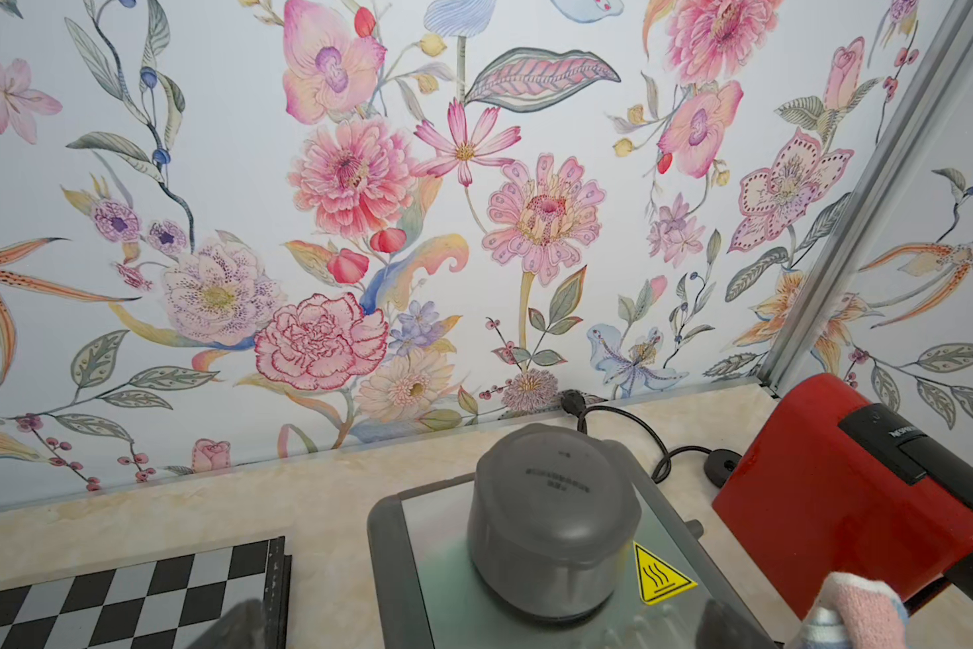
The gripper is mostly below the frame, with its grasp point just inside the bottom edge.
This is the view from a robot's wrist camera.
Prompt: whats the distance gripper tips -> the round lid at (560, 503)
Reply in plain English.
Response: Distance from the fingertips to the round lid at (560, 503): 9.6 cm.

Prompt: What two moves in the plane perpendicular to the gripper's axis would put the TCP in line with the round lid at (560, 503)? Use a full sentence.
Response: It's 3.3 cm right and 4.0 cm down in the gripper's frame.

